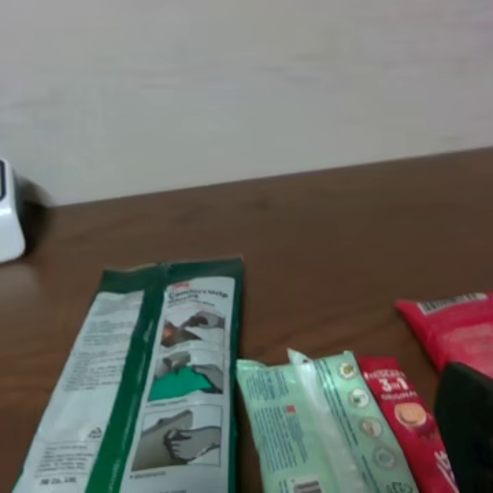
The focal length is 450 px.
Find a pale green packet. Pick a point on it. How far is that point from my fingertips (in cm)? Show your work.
Where the fingertips would meet: at (203, 408), depth ≈ 9.5 cm
Pale green packet: at (327, 447), depth ≈ 24.2 cm
Forward = object depth - fingertip depth = 24.2 - 9.5 = 14.7 cm
Right of the fingertips ≈ 6.8 cm
Down from the fingertips ≈ 7.6 cm
Straight-line distance = √(forward² + right² + down²) = √(14.7² + 6.8² + 7.6²) = 17.9 cm
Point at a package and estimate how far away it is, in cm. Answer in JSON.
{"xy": [136, 430], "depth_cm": 26.9}
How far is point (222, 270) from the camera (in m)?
0.409
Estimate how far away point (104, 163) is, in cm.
60.1
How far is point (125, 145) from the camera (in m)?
0.591
